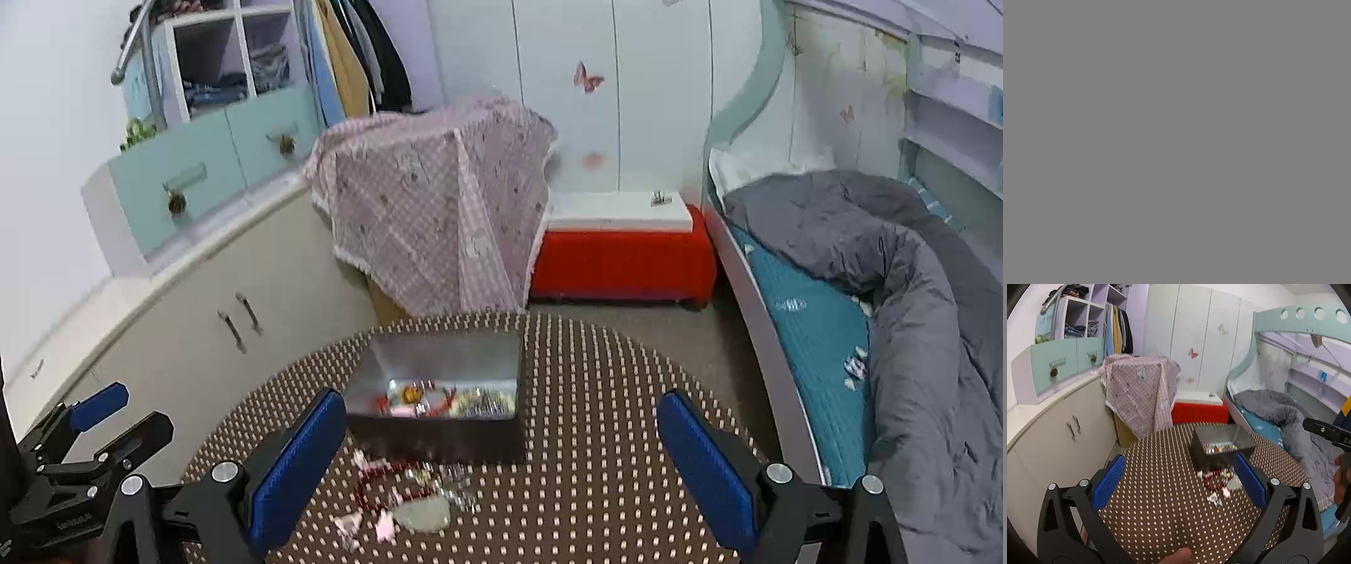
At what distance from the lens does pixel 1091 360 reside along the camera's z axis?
756 mm

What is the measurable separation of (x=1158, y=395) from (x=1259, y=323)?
1.530m

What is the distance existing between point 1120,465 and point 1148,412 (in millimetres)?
936

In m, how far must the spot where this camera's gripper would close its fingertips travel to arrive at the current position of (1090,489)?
0.091

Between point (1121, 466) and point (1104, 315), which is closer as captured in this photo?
point (1121, 466)

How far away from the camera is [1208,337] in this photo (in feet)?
4.556

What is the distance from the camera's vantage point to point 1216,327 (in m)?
1.314

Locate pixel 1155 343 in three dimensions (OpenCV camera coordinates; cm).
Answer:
(-29.2, -89.4, 140.7)

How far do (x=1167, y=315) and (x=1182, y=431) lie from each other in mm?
1501

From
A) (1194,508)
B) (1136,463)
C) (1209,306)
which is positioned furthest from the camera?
(1209,306)

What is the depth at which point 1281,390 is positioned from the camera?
1.710 meters

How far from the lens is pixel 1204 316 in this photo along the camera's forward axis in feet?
4.085

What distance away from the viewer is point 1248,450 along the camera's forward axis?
27.8 cm

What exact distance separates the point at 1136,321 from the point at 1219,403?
4.544 ft

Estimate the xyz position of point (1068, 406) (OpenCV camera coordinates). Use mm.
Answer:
(-577, -55, 511)

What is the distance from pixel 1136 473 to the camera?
0.267 metres

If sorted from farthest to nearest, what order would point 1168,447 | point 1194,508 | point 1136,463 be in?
1. point 1168,447
2. point 1136,463
3. point 1194,508

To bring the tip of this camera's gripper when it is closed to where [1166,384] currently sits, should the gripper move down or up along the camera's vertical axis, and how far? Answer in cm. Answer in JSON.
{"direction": "up", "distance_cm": 27.0}

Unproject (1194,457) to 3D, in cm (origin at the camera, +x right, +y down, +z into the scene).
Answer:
(3.7, 9.9, 31.9)

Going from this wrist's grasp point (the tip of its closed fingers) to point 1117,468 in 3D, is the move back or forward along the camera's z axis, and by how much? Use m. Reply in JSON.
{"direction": "back", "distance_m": 0.038}

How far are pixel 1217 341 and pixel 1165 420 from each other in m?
1.198

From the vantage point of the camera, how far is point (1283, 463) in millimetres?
306

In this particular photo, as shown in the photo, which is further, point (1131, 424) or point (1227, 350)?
point (1227, 350)

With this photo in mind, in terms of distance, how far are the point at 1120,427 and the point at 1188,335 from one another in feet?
4.176

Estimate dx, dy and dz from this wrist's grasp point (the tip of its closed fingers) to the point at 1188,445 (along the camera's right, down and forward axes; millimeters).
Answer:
(26, 43, 237)

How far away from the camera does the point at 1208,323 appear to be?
129.5 cm

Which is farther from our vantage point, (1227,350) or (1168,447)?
(1227,350)
